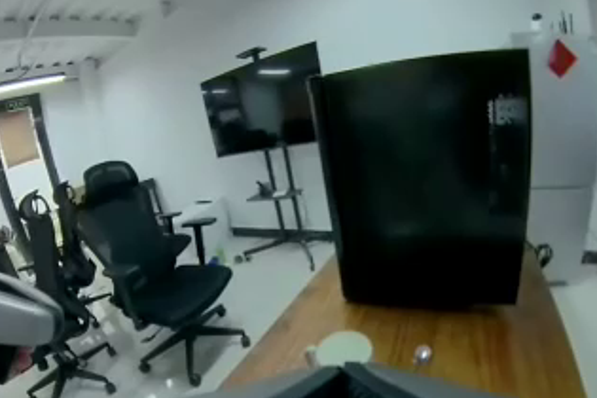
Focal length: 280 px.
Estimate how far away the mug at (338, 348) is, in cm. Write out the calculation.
Physical size ≈ 9.7 cm
Endpoints: (307, 348), (372, 348)
Size in pixels = 372 − 307 = 65 px
Depth = focal length × physical size / size in pixels = 280 × 9.7 / 65 = 41.8 cm
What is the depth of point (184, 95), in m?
2.65
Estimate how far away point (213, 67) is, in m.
2.41
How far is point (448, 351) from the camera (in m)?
0.47
